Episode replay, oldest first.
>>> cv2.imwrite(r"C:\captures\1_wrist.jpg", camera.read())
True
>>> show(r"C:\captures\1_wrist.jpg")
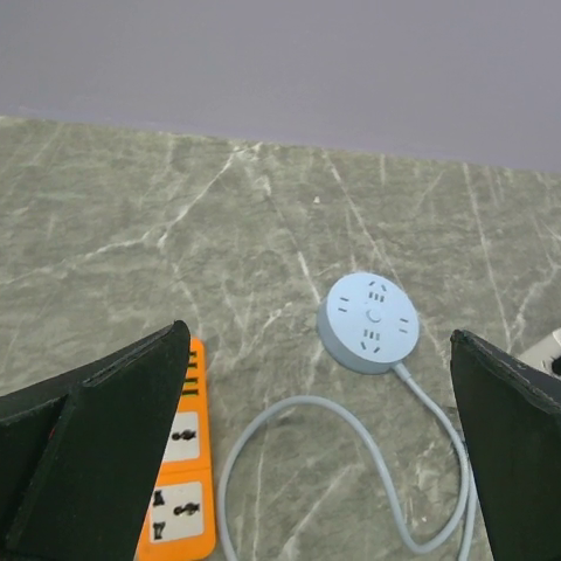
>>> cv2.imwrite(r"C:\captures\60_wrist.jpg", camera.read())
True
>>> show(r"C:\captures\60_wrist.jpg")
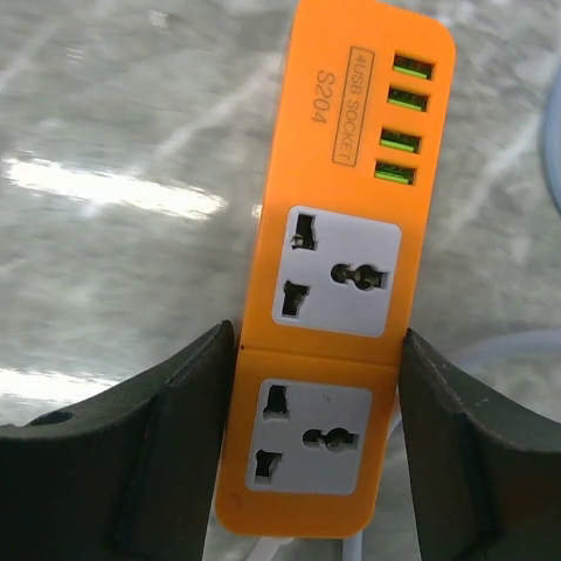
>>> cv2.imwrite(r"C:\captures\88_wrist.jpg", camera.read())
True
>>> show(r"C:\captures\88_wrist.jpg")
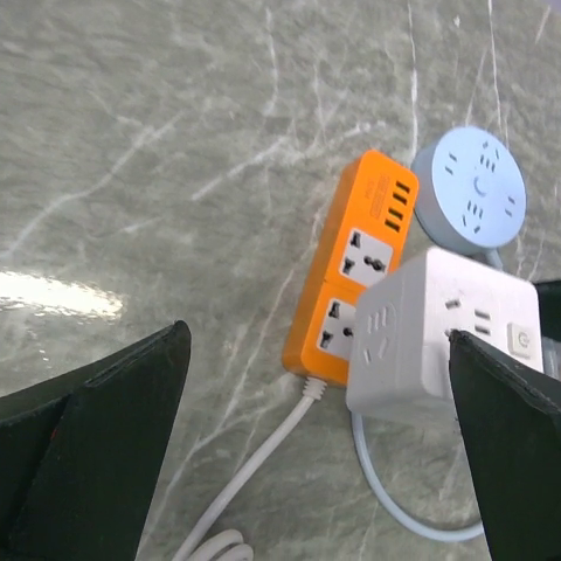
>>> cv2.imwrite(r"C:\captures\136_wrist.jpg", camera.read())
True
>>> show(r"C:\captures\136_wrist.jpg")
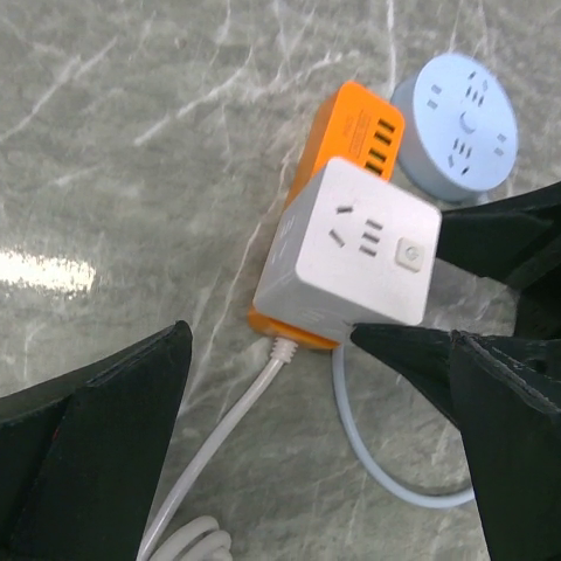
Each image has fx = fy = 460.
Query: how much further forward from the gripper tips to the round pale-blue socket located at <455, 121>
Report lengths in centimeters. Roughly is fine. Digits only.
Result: 21
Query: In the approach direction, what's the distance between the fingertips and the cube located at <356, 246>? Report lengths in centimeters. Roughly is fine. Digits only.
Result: 5
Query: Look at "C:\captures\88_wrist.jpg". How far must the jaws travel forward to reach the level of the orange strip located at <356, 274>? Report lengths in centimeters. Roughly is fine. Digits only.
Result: 11
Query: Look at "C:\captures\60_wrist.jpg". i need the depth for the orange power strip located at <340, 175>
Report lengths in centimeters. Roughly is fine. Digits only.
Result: 13
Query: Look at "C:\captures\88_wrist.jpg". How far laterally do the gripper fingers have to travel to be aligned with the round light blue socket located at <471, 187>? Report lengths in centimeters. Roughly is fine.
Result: right 11
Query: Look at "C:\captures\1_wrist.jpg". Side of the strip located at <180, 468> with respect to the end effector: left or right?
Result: left
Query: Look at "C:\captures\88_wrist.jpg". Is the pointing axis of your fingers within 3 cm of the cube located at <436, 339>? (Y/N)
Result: N
